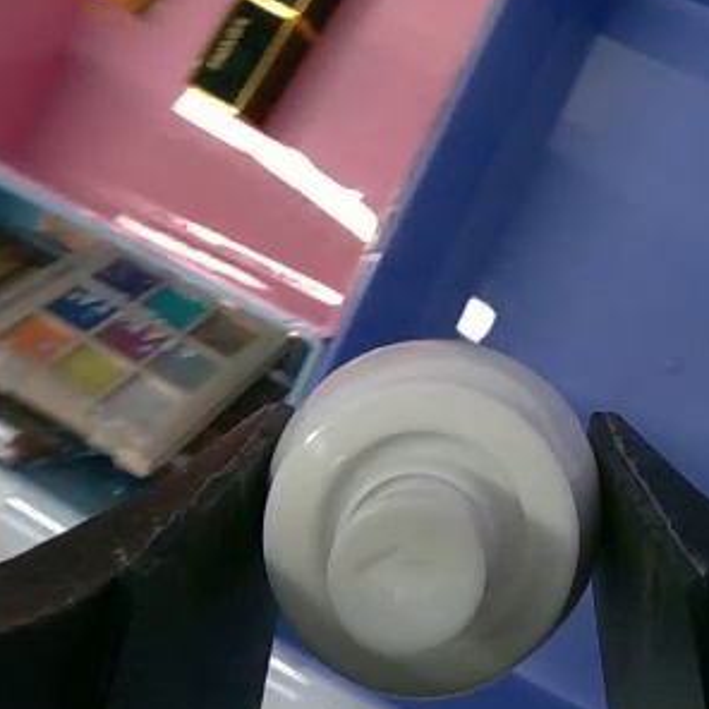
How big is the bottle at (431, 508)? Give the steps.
Physical size ≈ 4.2 cm
Endpoints: (431, 341), (431, 695)
Apparent size = 695 - 341 = 354 px
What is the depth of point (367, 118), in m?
0.316
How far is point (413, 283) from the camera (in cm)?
28.0
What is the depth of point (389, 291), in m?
0.260
